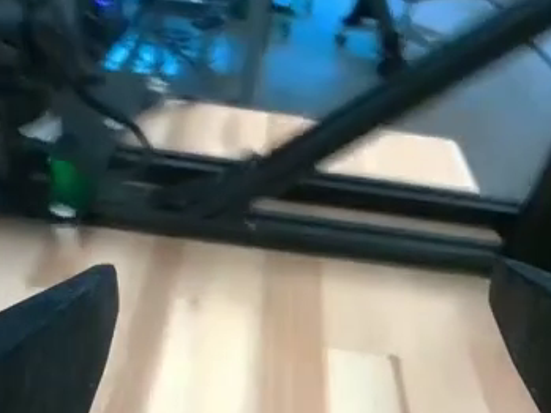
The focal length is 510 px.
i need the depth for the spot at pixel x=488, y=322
Roughly 0.329 m
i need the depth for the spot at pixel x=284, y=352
Roughly 0.289 m
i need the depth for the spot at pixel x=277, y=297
Roughly 0.319 m
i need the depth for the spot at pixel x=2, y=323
Roughly 0.075 m
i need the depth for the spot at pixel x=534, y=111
Roughly 2.515 m
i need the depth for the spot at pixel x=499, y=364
Roughly 0.304 m
